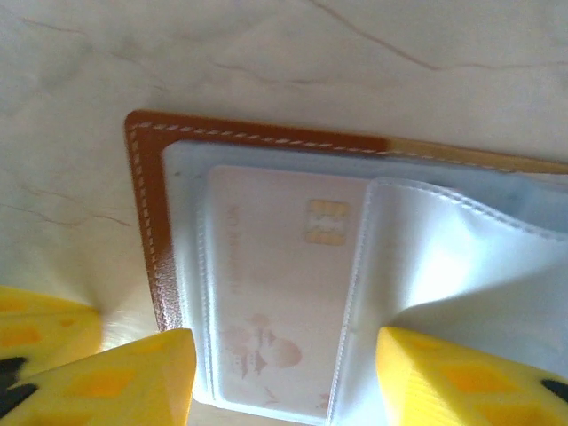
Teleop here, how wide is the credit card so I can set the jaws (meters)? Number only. 0.039
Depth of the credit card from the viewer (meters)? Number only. 0.093
